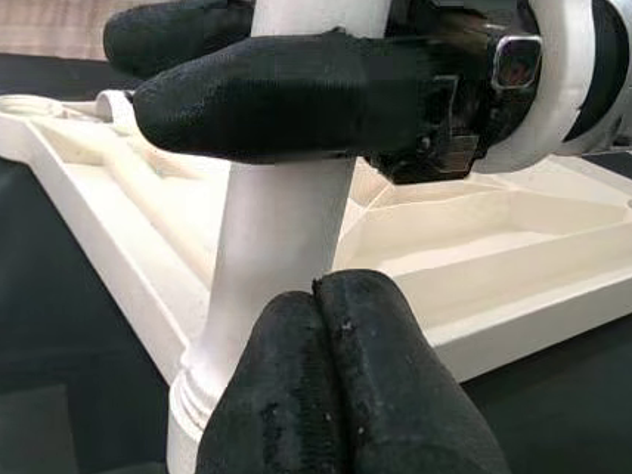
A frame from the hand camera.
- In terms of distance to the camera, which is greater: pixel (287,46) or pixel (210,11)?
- pixel (210,11)
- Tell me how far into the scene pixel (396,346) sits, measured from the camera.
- 71mm
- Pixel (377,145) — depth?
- 131mm
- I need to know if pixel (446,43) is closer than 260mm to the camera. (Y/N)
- Y
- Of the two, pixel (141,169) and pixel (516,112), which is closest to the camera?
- pixel (516,112)
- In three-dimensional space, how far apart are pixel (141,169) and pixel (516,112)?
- 258mm
